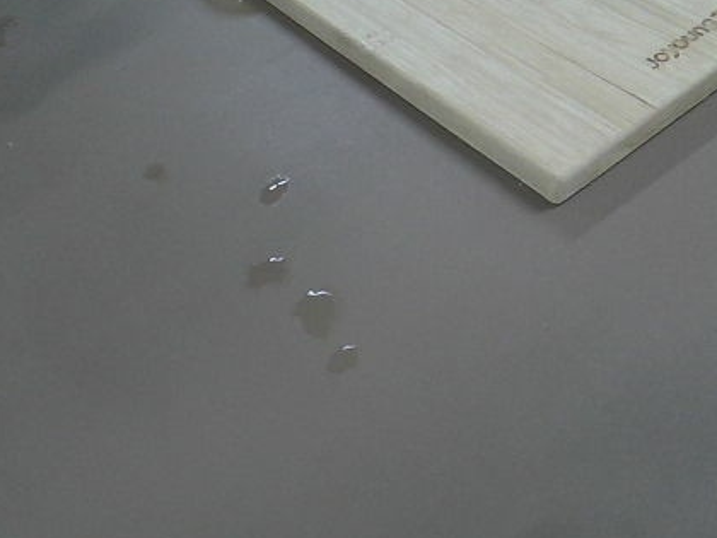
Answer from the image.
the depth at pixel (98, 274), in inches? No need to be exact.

Its depth is about 15 in.

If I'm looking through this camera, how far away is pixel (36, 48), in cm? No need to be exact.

Maybe 51 cm.

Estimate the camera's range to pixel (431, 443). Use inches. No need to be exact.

It's roughly 12 in from the lens.

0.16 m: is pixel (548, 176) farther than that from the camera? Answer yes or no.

Yes.

